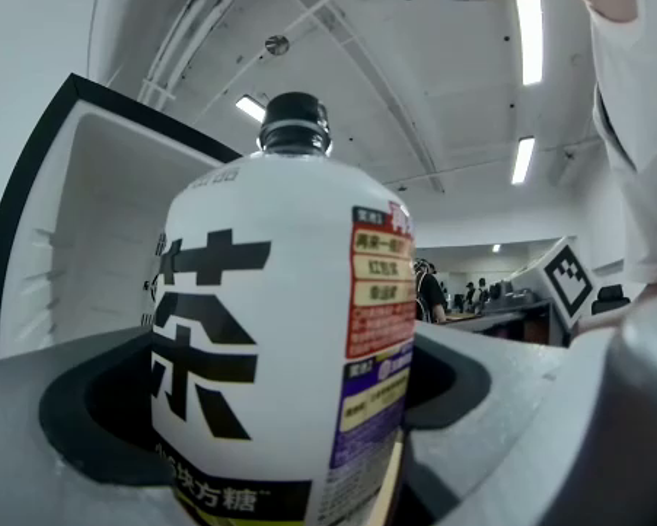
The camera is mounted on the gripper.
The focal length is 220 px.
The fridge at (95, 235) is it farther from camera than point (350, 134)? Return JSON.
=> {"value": false}
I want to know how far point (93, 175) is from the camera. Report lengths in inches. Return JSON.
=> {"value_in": 6.0}
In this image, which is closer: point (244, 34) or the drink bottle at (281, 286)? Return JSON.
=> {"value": "drink bottle at (281, 286)"}
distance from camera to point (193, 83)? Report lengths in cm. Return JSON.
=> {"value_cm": 218.9}
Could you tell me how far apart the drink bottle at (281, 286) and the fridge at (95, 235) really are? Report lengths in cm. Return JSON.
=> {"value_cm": 36.9}
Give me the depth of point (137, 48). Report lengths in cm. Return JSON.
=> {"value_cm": 103.6}
